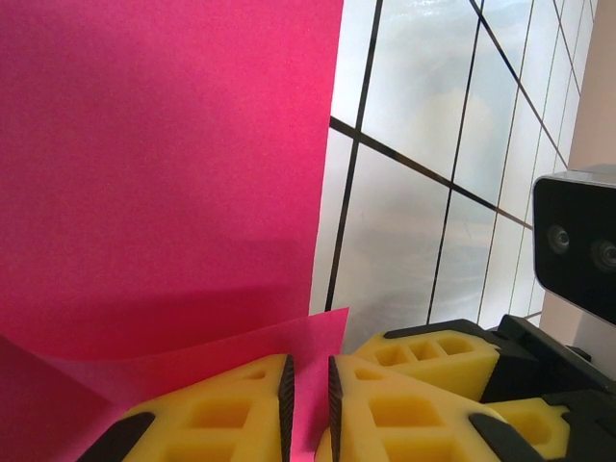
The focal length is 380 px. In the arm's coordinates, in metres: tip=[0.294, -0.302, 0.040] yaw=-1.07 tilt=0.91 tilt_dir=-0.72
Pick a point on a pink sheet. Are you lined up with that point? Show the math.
Pink sheet: at (164, 124)
Where the gripper would land if lowered straight down: (297, 365)
Gap right in the image ≈ -0.019 m
Gap up in the image ≈ 0.059 m
Image right, in the arm's axes = (cos(yaw), sin(yaw)) = (cos(-1.07), sin(-1.07)) = (0.480, -0.877)
Image up, in the arm's axes = (-sin(yaw), cos(yaw)) = (0.877, 0.480)
Move = gap right × image right + gap up × image up = -0.019 × (0.480, -0.877) + 0.059 × (0.877, 0.480) = (0.043, 0.045) m
New position = tip + move = (0.294, -0.302) + (0.043, 0.045) = (0.337, -0.257) m
Distance to move = √(0.043² + 0.045²) = 0.062 m
Lined up (within 0.02 m)? 0.062 ≥ 0.02, so no
